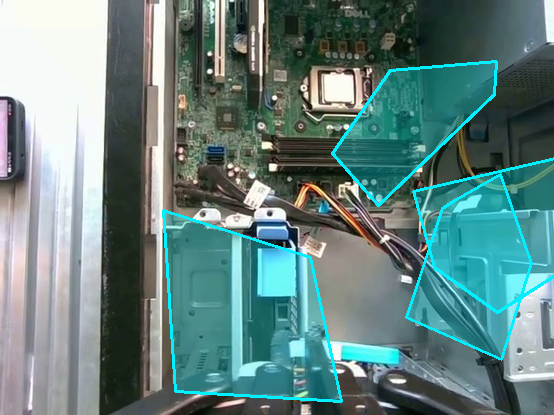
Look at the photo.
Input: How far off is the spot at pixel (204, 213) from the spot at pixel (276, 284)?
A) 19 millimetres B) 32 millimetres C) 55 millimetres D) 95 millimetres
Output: C)
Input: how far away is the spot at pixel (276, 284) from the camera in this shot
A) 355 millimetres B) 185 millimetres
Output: B)
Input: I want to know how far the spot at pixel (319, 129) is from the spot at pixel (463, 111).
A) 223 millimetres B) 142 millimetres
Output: B)
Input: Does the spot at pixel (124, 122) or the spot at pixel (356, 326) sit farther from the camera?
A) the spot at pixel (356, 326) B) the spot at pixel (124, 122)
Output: A)
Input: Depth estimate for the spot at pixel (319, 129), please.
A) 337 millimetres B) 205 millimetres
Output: A)
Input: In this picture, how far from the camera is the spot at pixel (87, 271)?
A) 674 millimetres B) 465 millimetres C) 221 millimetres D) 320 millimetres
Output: D)
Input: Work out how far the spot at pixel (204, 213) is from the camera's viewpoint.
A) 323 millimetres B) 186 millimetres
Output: B)
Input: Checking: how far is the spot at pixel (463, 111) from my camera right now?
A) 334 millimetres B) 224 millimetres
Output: A)
